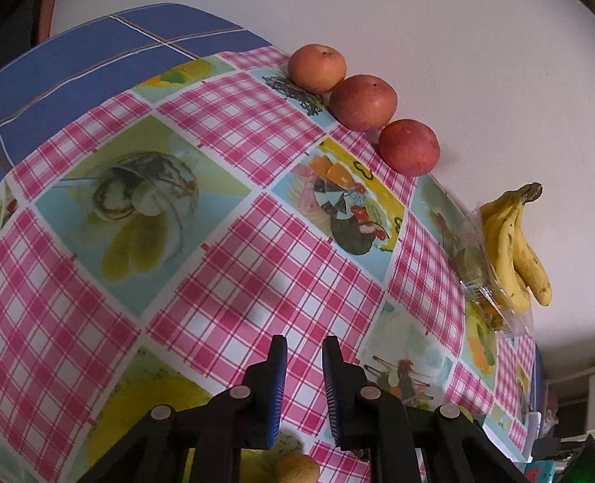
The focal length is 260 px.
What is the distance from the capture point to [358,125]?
27.6 centimetres

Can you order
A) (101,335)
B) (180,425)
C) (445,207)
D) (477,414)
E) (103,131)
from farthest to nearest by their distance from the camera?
1. (445,207)
2. (477,414)
3. (103,131)
4. (101,335)
5. (180,425)

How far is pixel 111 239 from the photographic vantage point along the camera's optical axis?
0.12 meters

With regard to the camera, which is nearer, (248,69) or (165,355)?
(165,355)

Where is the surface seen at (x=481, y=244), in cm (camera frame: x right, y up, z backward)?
(20.4, 0.3, -23.8)

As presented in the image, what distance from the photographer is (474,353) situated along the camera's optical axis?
226mm

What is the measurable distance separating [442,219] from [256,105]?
0.27m

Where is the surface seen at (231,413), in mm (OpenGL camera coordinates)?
(-19, -46, -58)

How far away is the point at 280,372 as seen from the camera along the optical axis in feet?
0.27

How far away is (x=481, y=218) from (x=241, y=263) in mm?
280

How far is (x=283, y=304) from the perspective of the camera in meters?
0.16

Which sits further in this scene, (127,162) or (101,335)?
(127,162)

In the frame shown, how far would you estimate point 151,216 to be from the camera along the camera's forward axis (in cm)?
14.0

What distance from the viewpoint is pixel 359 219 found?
0.22 metres

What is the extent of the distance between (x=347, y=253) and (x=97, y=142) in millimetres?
212

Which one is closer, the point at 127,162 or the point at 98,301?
the point at 98,301

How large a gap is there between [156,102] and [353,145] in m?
0.21

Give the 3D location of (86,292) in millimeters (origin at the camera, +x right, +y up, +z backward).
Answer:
(-114, -23, -104)

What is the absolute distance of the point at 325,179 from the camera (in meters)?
0.22

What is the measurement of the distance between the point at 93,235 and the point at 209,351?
0.10 m

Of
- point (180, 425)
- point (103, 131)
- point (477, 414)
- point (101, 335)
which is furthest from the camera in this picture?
point (477, 414)

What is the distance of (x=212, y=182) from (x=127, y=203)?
5.9 cm

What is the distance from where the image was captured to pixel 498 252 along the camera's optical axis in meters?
0.22
